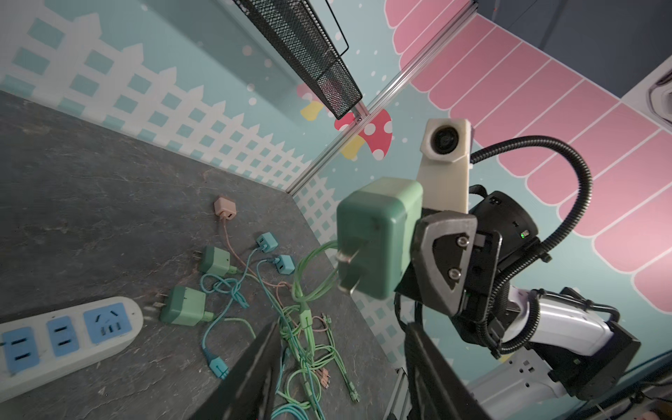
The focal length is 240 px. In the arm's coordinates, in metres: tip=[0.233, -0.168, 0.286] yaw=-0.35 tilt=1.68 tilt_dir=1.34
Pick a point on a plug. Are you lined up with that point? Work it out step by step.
Plug: at (378, 236)
Going straight down, the gripper lands: below the image
Offset right in the image: about -0.018 m
Offset up in the image: about 0.007 m
Image right, in the arm's axes = (cos(yaw), sin(yaw)) = (cos(-0.35), sin(-0.35)) = (0.939, -0.343)
Image up, in the arm's axes = (-sin(yaw), cos(yaw)) = (0.343, 0.939)
Move = offset right * image right + offset up * image up = -0.018 * (0.939, -0.343) + 0.007 * (0.343, 0.939) = (-0.015, 0.013) m
Goal = tip + move = (0.233, -0.168) + (-0.015, 0.013) = (0.218, -0.155) m
Length of the move = sqrt((-0.015)^2 + 0.013^2) = 0.01985 m
Lined up (within 0.02 m)? 0.01985 < 0.02, so yes
